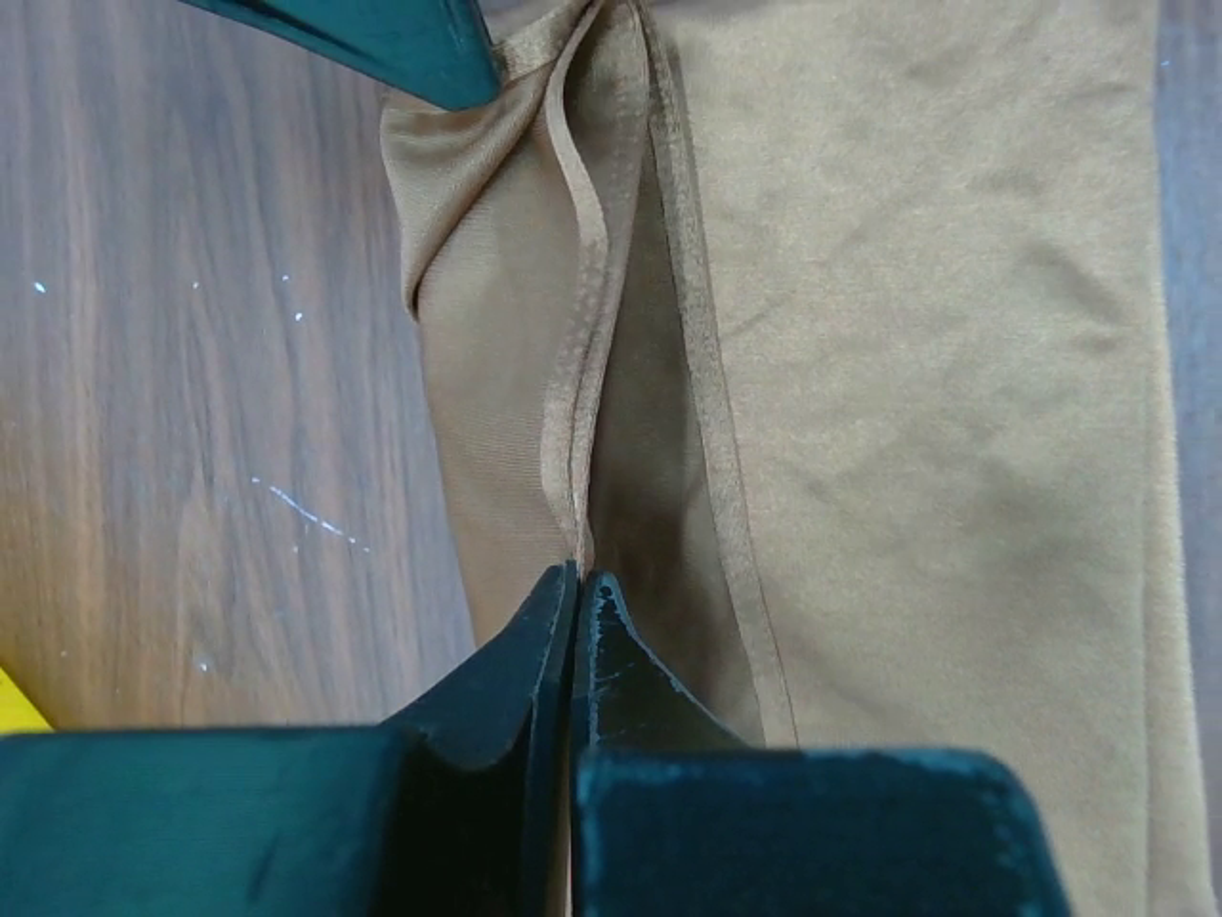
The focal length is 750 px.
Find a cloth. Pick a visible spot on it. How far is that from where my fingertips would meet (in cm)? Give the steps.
Where the fingertips would meet: at (582, 587), depth ≈ 14.8 cm
Cloth: at (783, 291), depth ≈ 15.4 cm
Forward = object depth − fingertip depth = 15.4 − 14.8 = 0.6 cm
Right of the fingertips ≈ 4.1 cm
Down from the fingertips ≈ -6.0 cm
Straight-line distance = √(forward² + right² + down²) = √(0.6² + 4.1² + (-6.0)²) = 7.3 cm
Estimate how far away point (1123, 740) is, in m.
0.153
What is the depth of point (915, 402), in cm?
15.1
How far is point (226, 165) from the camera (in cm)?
22.0
